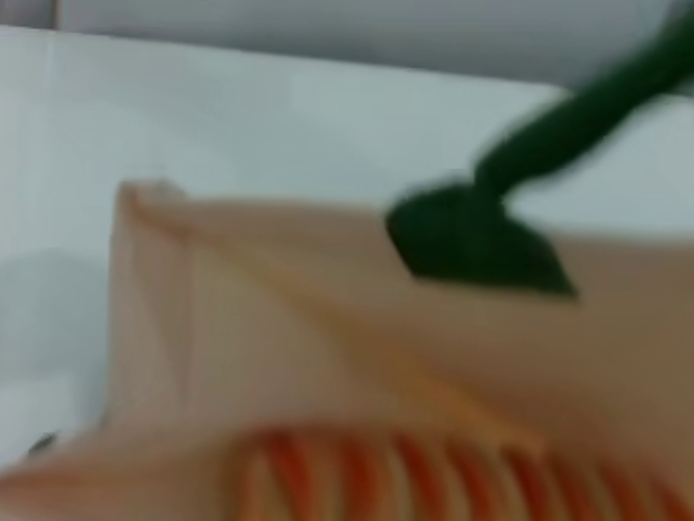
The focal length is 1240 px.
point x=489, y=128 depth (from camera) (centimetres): 70
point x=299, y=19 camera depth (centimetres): 76
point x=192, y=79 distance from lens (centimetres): 68
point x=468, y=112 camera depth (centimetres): 70
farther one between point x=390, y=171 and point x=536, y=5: point x=536, y=5
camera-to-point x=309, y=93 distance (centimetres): 69
